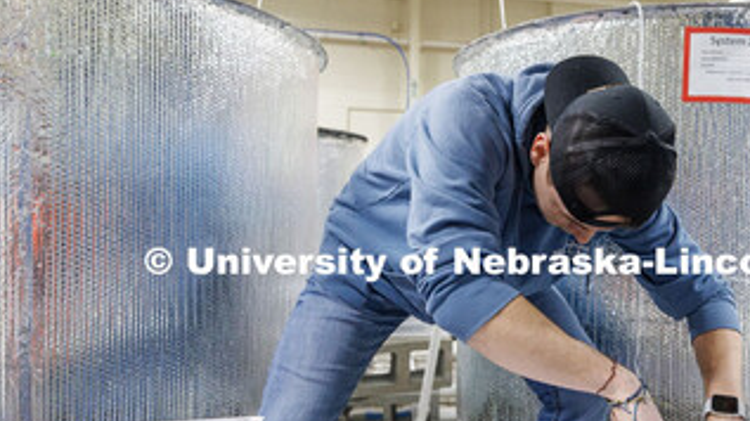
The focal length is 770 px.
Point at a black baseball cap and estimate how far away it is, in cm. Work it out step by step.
Location: (606, 143)
Endpoints: (576, 57), (637, 225)
Span in pixels = √((637 − 576)² + (225 − 57)²) = 179 px
Actual span ≈ 29.3 cm
Distance = focal length × actual span / span in pixels = 770 × 29.3 / 179 = 126.0 cm
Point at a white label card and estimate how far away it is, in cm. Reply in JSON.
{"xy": [739, 65], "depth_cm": 168.0}
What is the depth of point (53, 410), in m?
1.422
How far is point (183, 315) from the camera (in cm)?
159.1
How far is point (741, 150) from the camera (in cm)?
170.2
